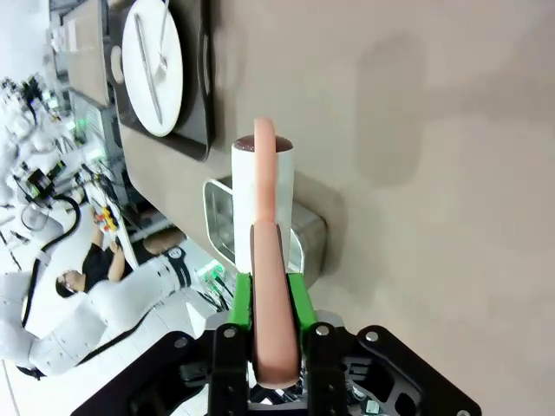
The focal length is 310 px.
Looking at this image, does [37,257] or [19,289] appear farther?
[37,257]

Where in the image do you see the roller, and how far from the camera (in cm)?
(262,204), 19.1 cm

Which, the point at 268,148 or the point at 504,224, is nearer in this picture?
the point at 268,148

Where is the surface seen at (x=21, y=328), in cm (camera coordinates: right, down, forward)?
(-69.7, 31.2, 59.9)

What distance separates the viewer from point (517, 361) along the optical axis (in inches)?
9.14

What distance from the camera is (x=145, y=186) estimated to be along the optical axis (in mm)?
776

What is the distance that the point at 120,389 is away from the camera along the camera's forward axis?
0.258 feet

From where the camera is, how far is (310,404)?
0.256ft

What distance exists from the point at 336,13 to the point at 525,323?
341mm

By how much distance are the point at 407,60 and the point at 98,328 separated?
86.4 centimetres

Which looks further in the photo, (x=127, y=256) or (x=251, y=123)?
(x=127, y=256)

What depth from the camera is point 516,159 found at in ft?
0.615

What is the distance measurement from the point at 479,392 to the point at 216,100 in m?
0.520

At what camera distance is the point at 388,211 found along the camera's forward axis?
0.296 meters

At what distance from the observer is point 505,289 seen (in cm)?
22.8

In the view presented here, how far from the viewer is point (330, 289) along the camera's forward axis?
1.324ft

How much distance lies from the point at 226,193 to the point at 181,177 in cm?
18.9

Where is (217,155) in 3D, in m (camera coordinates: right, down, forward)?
(-0.094, -0.088, 0.469)
